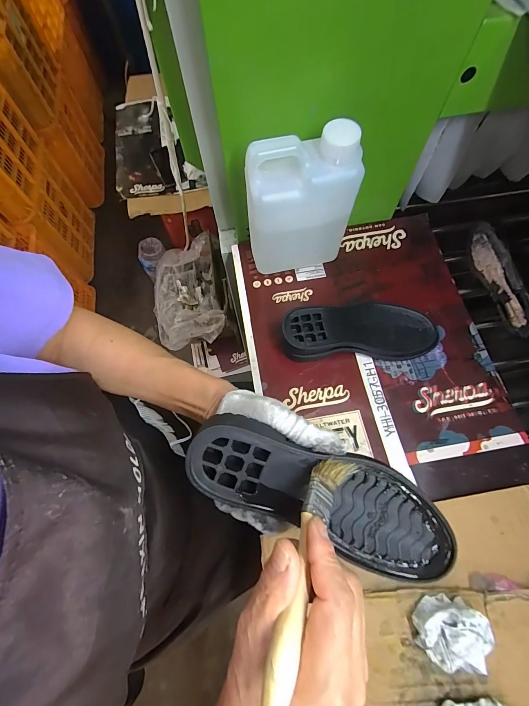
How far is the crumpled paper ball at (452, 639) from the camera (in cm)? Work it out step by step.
Edge pixels: (415, 639), (494, 639)
Real size ≈ 7.5 cm
Size in pixels = 494 − 415 = 79 px
Focal length ≈ 320 px
Distance from the camera = focal length × real size / size in pixels = 320 × 7.5 / 79 = 30.4 cm
